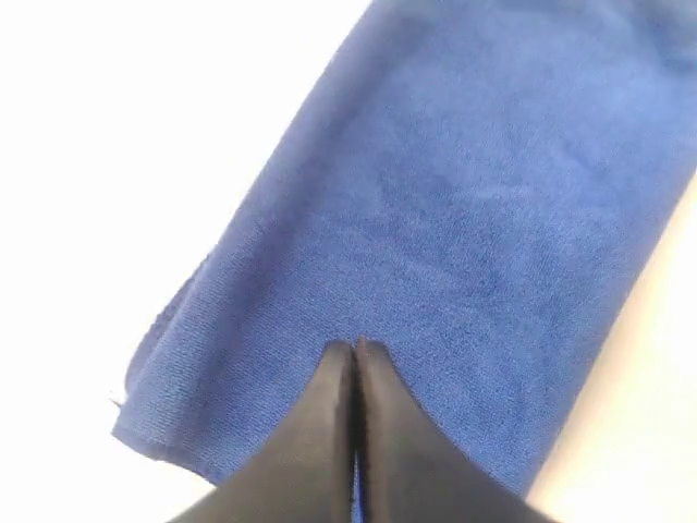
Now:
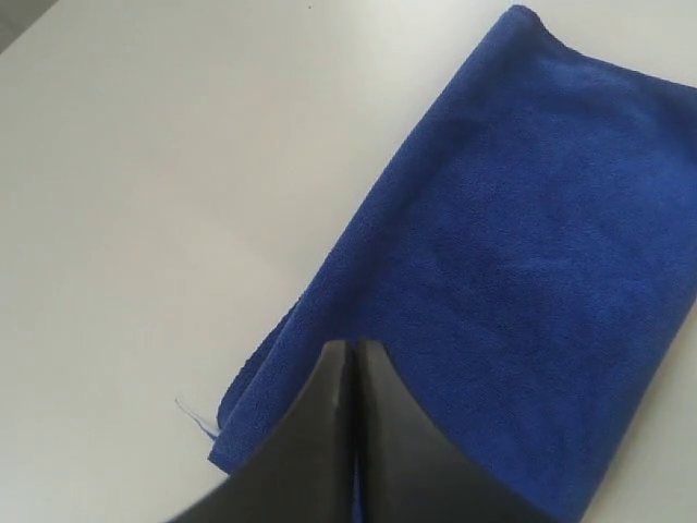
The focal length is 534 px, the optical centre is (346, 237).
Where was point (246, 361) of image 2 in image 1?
[158, 315]
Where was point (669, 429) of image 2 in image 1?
[634, 372]
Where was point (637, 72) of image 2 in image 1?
out of view
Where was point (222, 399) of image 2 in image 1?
[130, 362]
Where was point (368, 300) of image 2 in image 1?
[301, 239]
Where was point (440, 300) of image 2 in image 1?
[385, 236]
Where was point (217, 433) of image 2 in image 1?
[122, 401]
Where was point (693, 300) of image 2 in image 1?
[664, 229]
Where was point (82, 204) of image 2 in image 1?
out of view
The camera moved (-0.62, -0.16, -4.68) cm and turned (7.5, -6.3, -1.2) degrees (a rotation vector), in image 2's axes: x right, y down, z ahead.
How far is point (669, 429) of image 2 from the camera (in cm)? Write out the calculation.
Same point in image 1: (634, 372)
Lens distortion: small
With the camera's turn undone = (634, 372) rotated by (-7.5, 6.3, 1.2) degrees = (727, 470)
Parallax in x = 727 - 669 = 58 px
Pixels from centre = 727 - 346 = 381 px
Depth = (focal length · move right - pixels from centre · move ahead) / parallax = (534 · (-0.62) - 381 · (-4.68)) / 58 = (-331.08 - (-1783.08)) / 58 = 1452 / 58 = 25.0 cm
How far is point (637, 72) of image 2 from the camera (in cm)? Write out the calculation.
Same point in image 1: out of view, so can't triangulate
Depth by eye ≈ 31.1 cm
